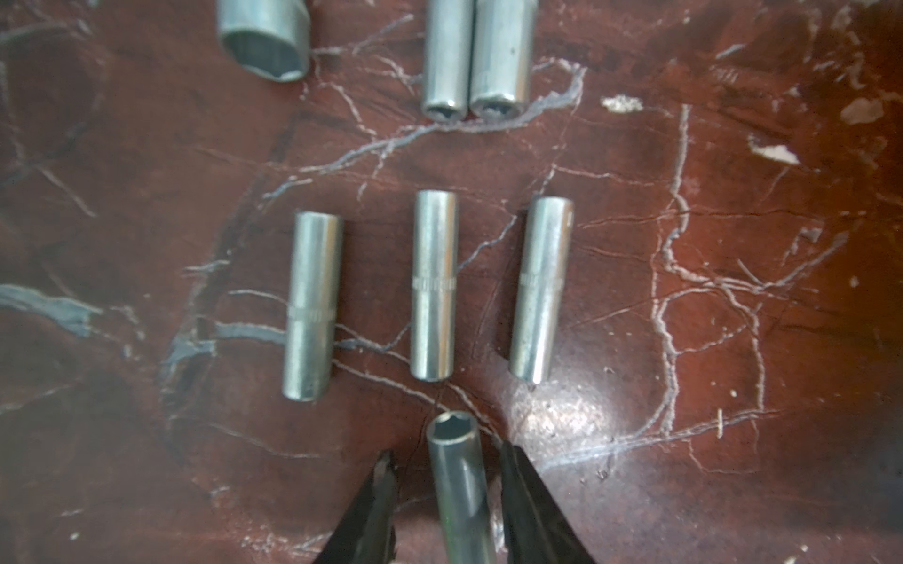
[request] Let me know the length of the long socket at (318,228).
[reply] Probably 4.5 cm.
